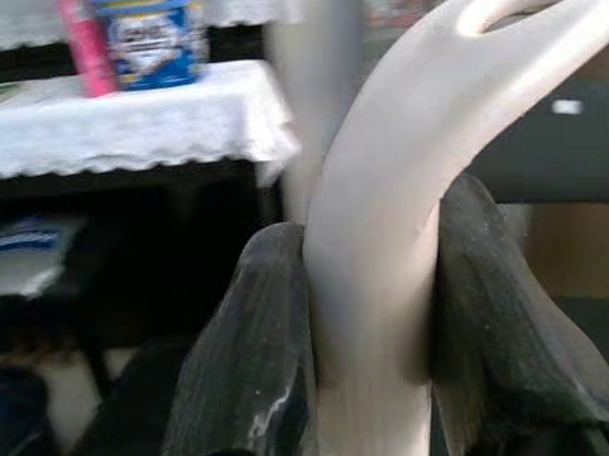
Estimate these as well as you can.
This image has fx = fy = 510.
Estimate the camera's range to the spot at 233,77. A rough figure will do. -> About 867 millimeters
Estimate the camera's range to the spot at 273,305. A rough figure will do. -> About 66 millimeters
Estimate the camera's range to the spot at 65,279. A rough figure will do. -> About 915 millimeters
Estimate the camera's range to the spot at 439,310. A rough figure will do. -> About 71 millimeters
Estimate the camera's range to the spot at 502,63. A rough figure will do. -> About 61 millimeters
